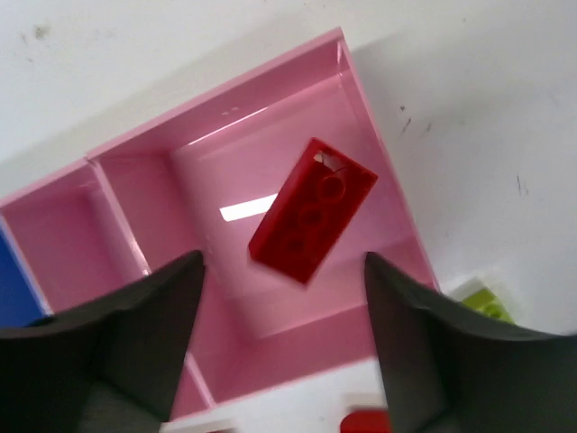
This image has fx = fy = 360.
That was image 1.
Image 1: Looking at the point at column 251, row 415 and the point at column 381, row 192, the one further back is the point at column 251, row 415.
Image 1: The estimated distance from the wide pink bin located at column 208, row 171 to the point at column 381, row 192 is 5 in.
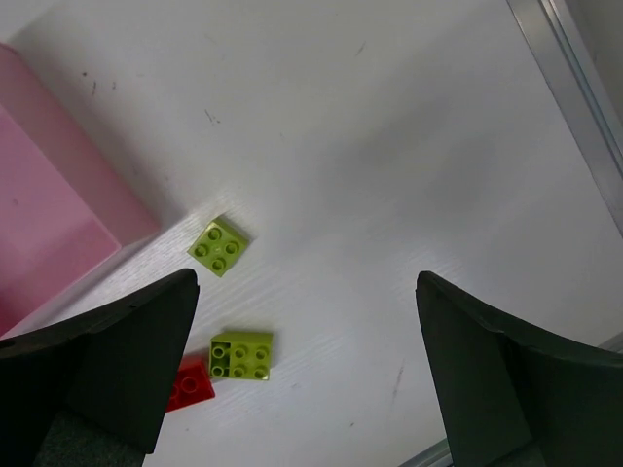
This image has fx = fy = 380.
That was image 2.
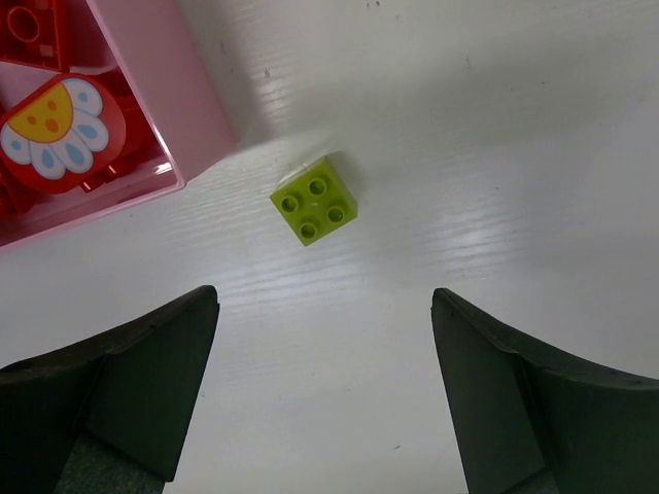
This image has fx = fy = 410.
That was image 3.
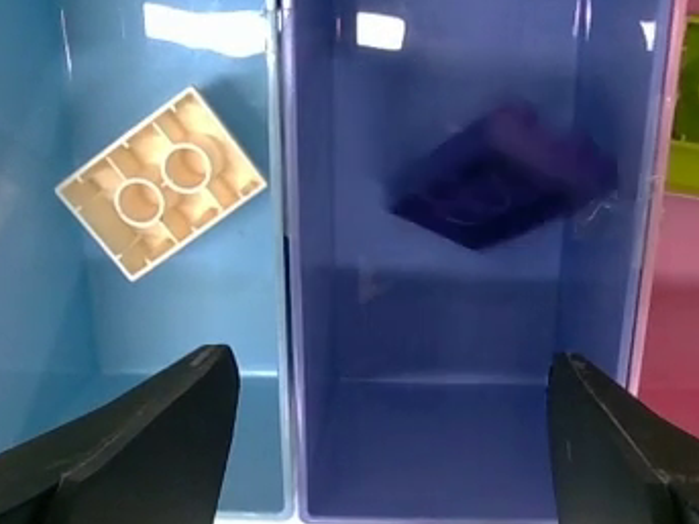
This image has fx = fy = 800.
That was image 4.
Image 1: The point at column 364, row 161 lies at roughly 10 in from the camera.
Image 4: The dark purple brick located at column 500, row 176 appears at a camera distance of 9 in.
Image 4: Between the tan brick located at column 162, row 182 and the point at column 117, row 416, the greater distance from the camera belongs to the tan brick located at column 162, row 182.
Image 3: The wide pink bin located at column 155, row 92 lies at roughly 5 in from the camera.
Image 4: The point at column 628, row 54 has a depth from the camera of 7 in.
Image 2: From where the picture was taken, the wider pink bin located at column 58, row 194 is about 11 in away.
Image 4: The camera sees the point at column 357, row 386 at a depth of 10 in.
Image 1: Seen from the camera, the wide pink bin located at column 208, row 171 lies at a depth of 10 in.
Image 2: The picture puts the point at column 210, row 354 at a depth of 12 in.
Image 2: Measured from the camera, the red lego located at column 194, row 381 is 12 in away.
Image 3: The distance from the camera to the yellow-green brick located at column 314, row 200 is 8 in.
